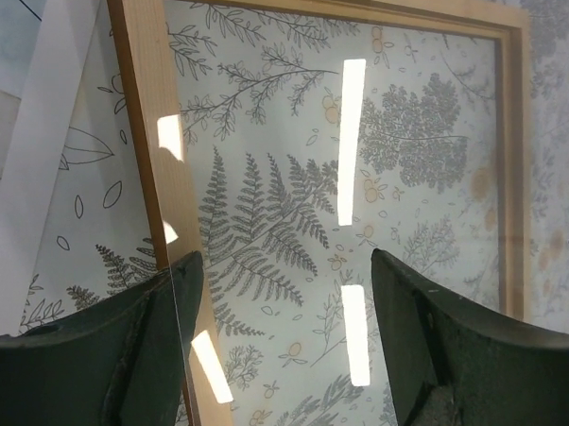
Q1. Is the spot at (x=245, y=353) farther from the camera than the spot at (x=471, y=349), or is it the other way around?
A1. the spot at (x=245, y=353)

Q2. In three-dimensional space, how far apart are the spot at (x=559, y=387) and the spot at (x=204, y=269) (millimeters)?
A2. about 151 millimetres

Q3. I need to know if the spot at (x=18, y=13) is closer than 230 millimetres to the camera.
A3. yes

